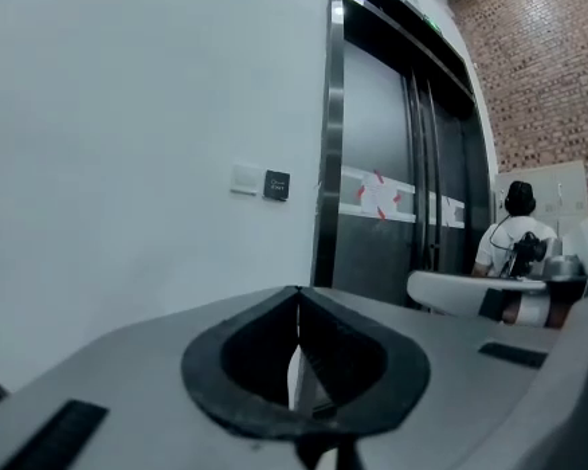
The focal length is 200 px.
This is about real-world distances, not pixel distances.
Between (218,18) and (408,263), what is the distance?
1591mm

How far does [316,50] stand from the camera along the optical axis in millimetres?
623

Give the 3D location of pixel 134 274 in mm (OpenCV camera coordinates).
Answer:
(-431, 125, 481)

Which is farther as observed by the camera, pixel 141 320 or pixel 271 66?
pixel 271 66

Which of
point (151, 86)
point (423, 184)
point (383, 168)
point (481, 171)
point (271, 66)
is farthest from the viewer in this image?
point (481, 171)

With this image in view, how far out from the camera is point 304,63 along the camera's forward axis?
2.000 feet

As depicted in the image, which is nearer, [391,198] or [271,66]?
[271,66]

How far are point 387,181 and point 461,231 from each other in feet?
3.617

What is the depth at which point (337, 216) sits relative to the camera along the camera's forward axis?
68.2 centimetres

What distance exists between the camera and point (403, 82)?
109.0cm

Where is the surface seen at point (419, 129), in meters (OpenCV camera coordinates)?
(0.861, -0.682, 1.115)

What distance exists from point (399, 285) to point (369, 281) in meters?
0.279

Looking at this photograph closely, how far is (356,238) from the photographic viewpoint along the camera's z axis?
0.997 m

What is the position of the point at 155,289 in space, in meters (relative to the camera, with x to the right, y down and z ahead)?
(-0.383, 0.165, 0.508)

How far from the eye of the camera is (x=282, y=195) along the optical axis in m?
0.631

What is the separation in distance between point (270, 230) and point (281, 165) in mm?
211

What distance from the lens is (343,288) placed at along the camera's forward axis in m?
0.986

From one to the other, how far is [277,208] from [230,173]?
181mm

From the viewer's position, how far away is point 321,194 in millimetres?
665

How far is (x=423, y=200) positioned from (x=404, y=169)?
24.6 centimetres

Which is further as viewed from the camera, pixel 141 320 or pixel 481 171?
pixel 481 171

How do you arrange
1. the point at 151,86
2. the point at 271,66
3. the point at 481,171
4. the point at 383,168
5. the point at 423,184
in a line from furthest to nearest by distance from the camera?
1. the point at 481,171
2. the point at 423,184
3. the point at 383,168
4. the point at 271,66
5. the point at 151,86

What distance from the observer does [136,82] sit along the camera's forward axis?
0.395m
